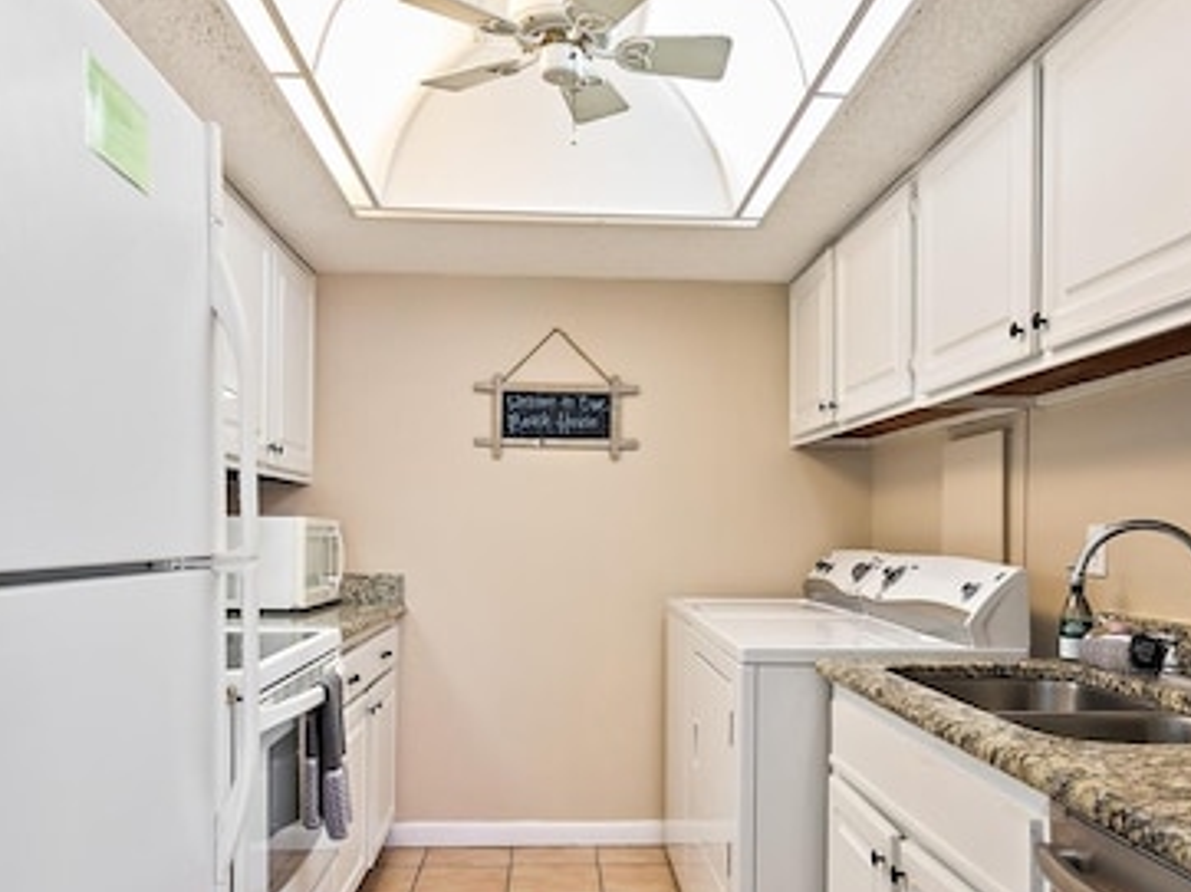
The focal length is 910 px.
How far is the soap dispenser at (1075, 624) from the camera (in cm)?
196.2
